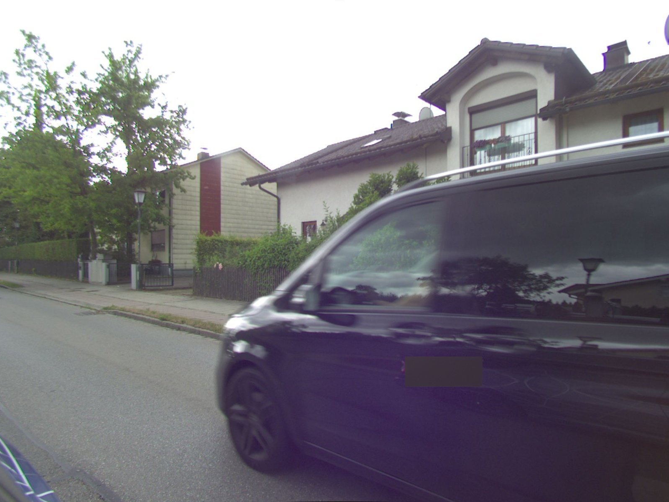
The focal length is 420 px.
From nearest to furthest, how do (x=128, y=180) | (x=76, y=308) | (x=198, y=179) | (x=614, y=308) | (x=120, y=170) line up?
1. (x=614, y=308)
2. (x=76, y=308)
3. (x=128, y=180)
4. (x=120, y=170)
5. (x=198, y=179)

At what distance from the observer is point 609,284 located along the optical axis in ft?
5.60

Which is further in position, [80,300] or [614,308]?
[80,300]

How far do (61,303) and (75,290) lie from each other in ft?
19.3

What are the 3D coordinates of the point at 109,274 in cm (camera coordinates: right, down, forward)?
(-1107, 110, 2076)

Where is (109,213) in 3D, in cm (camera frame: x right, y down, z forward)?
(-1207, -197, 2263)

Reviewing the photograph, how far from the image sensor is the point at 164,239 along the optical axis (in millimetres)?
26791

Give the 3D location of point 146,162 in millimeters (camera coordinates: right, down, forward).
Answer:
(-9935, -4558, 22220)

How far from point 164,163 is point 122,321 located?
1475 cm

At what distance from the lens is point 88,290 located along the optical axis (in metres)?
18.7

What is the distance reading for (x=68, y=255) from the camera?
2443cm

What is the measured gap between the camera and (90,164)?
24.8 metres

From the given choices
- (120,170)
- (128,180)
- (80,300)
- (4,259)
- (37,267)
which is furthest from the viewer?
(4,259)

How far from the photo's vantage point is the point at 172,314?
33.5 feet

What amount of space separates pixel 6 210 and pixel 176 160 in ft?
93.5

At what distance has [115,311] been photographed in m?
11.0

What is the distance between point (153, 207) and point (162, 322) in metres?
15.4

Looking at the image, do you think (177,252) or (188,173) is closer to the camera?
(188,173)

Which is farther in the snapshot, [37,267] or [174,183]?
[37,267]

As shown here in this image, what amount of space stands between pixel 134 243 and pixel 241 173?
359 inches

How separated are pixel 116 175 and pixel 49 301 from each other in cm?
977

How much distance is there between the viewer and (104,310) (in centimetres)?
1164

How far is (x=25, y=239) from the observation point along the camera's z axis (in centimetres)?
3794
